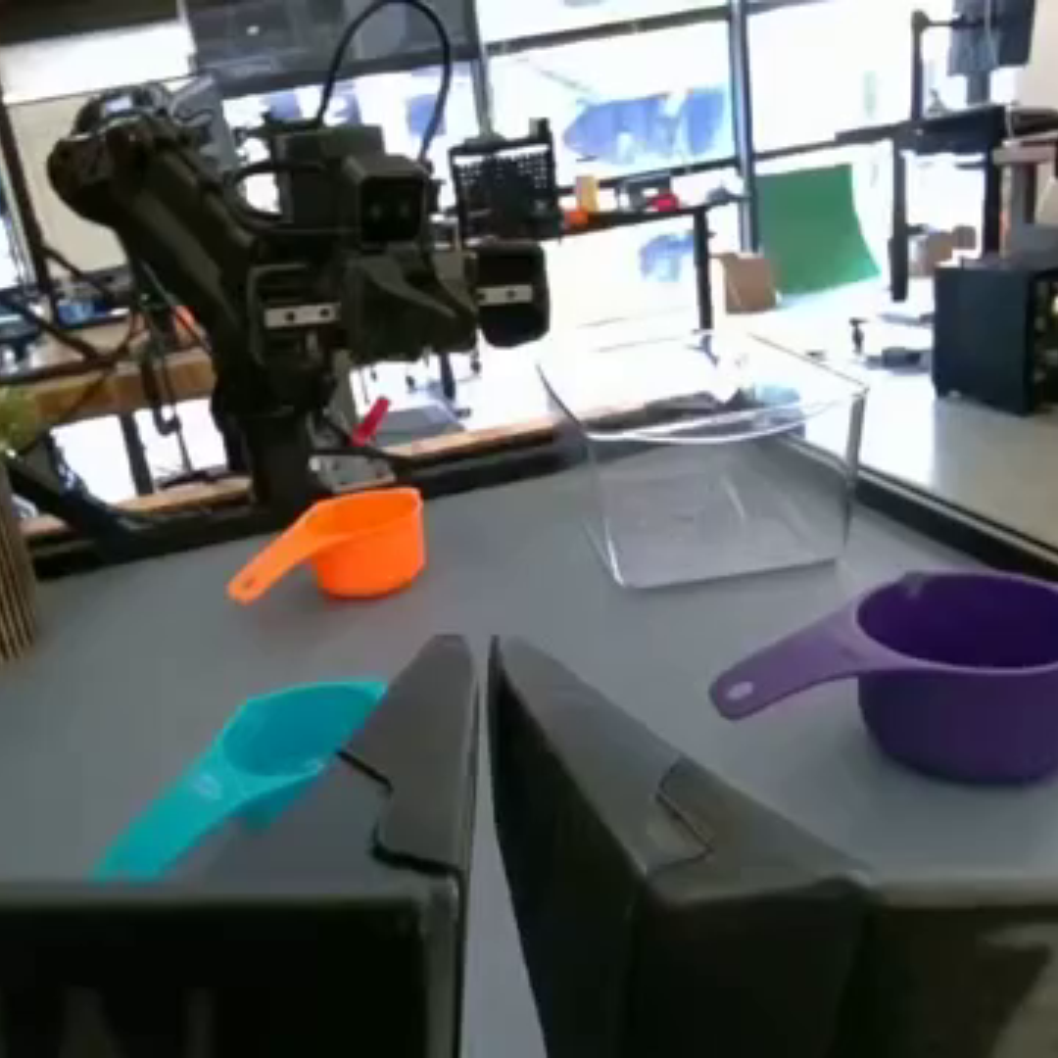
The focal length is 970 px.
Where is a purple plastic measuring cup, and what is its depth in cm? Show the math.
Location: (956, 636)
Endpoints: (894, 757), (926, 574)
Size in pixels = sqrt((926 - 894)**2 + (757 - 574)**2) = 186 px
Actual size ~ 7.5 cm
Distance from the camera = focal length * actual size / size in pixels = 970 * 7.5 / 186 = 39.1 cm
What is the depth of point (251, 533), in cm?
77.5
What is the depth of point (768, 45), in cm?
408.2
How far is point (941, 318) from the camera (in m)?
3.339
